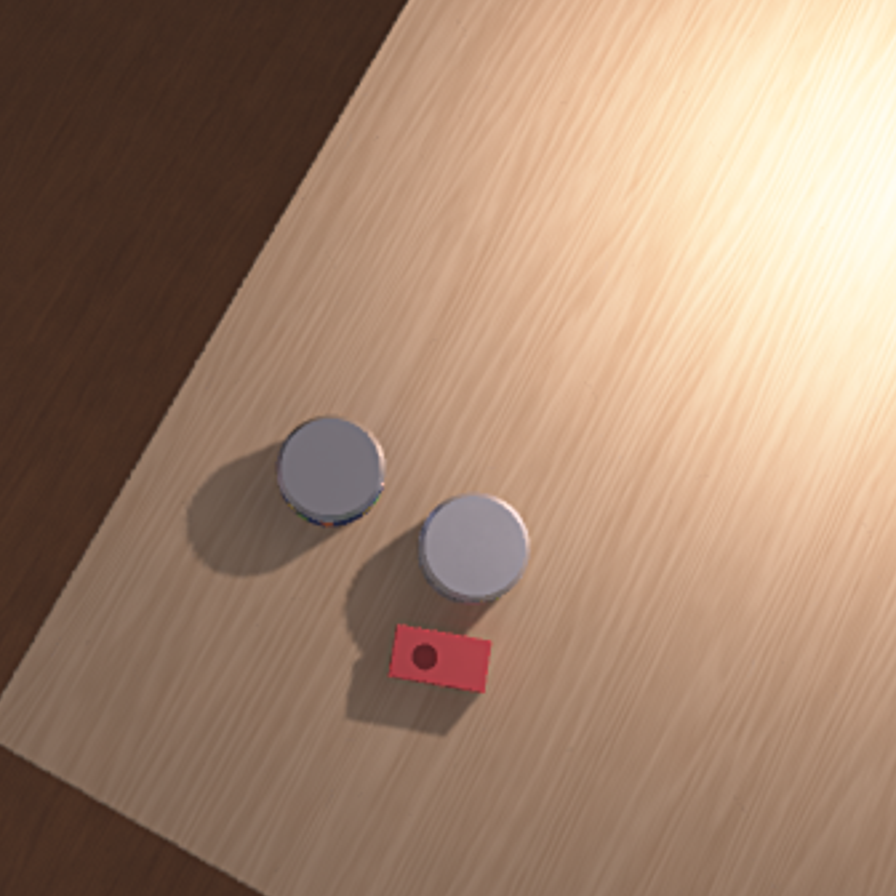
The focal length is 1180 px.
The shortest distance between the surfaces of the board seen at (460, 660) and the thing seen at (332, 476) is 8.8 centimeters.
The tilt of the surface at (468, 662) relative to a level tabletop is 0°.
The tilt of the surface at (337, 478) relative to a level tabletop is 0°.
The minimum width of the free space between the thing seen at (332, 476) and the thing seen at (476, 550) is 4.2 centimeters.
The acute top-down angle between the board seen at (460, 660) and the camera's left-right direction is 9°.
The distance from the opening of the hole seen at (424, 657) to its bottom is 1.2 centimeters.
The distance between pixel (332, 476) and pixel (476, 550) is 12.4 centimeters.
